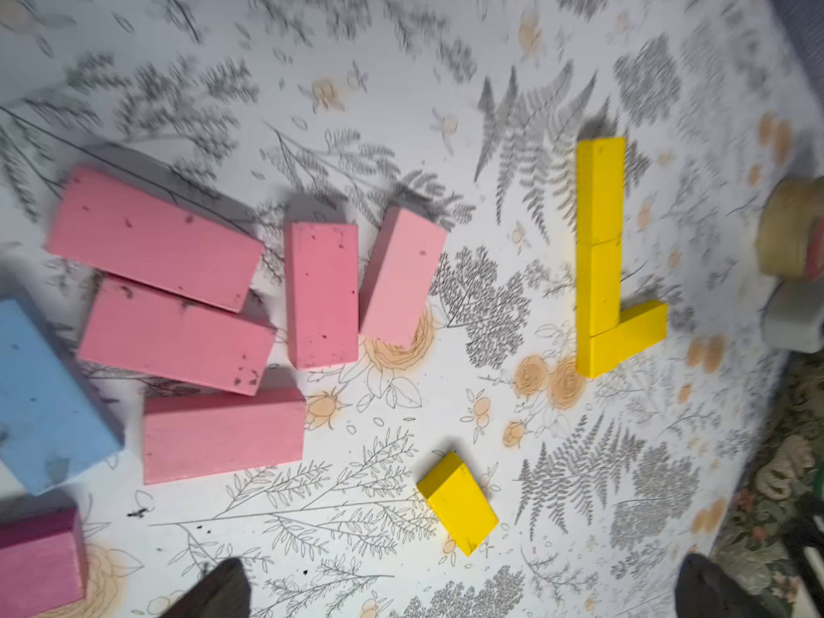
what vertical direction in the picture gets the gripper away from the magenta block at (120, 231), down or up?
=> down
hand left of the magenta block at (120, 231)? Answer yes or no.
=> no
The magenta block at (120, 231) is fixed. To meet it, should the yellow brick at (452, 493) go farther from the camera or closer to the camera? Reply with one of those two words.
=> closer
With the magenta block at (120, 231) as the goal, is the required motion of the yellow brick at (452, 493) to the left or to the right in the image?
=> left
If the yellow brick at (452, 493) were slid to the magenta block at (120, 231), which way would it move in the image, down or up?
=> up
